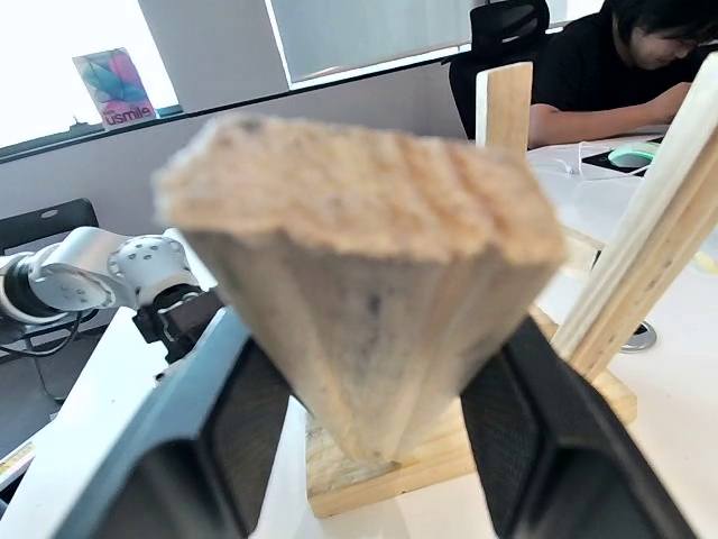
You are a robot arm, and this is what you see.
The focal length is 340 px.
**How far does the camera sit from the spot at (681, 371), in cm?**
27.1

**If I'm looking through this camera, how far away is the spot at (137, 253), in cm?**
29.5

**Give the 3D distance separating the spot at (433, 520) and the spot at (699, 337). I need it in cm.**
28.2

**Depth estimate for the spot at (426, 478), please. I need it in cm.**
22.7

